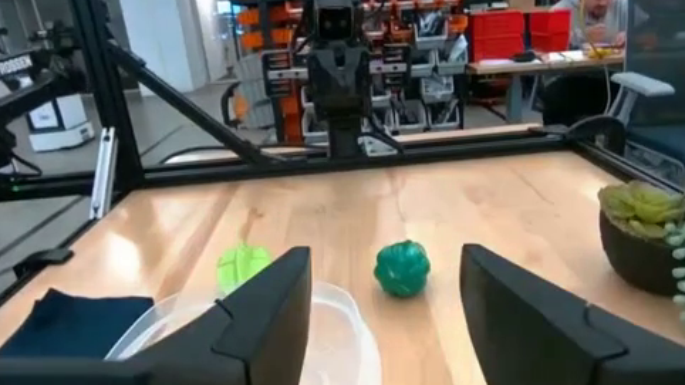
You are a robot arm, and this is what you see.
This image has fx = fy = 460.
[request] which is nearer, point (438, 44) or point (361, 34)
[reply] point (361, 34)
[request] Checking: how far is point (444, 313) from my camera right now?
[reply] Maybe 15.0 inches.
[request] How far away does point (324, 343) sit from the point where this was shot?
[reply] It's roughly 13.6 inches from the lens.
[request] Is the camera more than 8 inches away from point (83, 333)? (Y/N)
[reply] Y
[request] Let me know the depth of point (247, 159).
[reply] The camera is 29.3 inches from point (247, 159).
